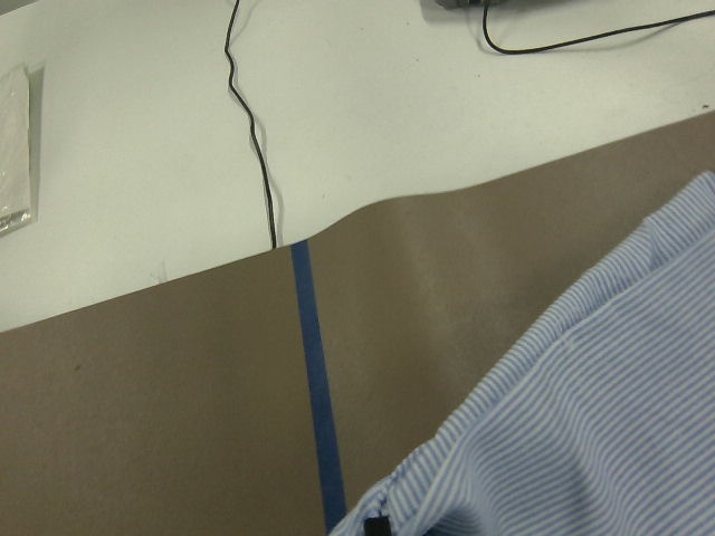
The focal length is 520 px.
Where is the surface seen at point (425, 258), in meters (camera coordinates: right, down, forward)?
(0.034, -0.006, 0.266)

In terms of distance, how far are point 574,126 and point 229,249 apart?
302 mm

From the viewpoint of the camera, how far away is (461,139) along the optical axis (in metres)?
0.444

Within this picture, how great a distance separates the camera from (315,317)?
0.265 metres

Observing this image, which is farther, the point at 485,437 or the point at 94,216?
the point at 94,216

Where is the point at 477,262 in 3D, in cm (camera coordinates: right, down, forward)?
(5.9, -0.4, 25.8)

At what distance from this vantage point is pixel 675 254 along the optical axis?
0.219 m

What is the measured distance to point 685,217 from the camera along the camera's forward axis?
0.222 metres

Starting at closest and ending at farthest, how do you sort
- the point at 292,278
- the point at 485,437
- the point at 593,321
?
the point at 485,437 → the point at 593,321 → the point at 292,278

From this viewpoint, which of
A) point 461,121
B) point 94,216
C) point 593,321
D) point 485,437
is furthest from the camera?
point 94,216

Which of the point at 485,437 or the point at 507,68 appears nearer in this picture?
the point at 485,437

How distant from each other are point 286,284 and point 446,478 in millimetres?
144

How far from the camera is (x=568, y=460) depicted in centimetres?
18.8

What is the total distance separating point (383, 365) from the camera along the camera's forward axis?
242 millimetres

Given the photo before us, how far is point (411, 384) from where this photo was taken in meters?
0.235

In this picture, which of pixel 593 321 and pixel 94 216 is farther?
pixel 94 216

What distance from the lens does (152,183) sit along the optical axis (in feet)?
1.692

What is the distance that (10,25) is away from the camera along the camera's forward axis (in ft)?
2.571

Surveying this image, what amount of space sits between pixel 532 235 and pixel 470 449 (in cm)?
12.3

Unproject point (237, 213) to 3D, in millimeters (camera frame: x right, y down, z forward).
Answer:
(-108, -51, 464)

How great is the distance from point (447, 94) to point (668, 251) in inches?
11.88

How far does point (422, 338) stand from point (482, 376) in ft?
0.106
